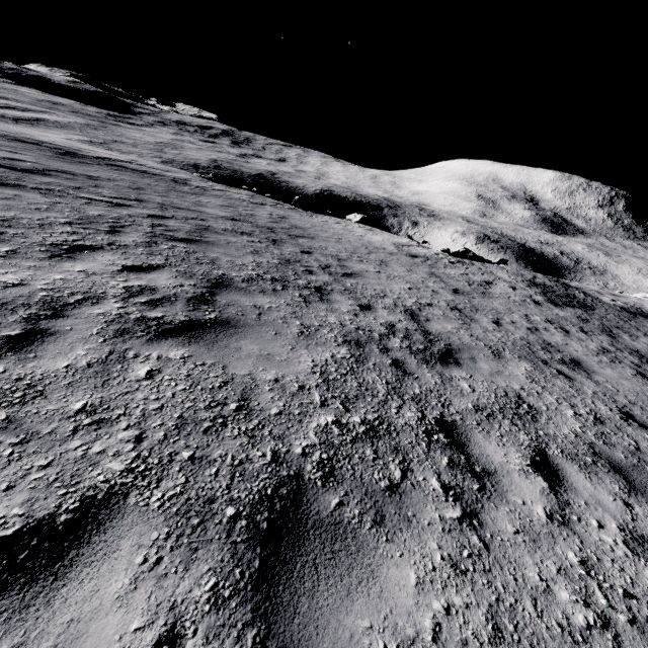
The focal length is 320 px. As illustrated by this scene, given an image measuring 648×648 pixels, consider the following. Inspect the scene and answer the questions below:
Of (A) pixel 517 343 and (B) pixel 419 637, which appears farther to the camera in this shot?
(A) pixel 517 343

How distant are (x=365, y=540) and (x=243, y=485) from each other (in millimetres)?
858

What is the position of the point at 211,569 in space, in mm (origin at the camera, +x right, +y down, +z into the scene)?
(-578, 1257, 1658)

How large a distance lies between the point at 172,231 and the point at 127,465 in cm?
657

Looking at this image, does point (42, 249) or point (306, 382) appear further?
point (42, 249)

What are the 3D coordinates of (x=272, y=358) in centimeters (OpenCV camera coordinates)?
(-59, 40, 371)

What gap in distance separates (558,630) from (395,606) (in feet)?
3.39

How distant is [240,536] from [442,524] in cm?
146

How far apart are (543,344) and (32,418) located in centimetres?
938

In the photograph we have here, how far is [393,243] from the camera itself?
55.3ft

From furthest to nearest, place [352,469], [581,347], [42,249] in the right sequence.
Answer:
[581,347], [42,249], [352,469]

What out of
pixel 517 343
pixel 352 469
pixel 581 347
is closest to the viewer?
pixel 352 469

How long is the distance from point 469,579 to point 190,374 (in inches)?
103

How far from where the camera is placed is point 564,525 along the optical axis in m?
2.71

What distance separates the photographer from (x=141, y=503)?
185cm

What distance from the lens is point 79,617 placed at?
137 centimetres

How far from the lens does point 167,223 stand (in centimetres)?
799

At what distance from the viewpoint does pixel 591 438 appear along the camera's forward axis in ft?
14.0

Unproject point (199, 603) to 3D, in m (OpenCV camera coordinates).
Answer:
(-0.58, 1.31, 1.52)

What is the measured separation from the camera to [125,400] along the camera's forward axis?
2496 mm

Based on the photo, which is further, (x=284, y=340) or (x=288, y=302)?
(x=288, y=302)

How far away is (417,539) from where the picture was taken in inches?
86.3

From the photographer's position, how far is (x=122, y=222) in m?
6.96
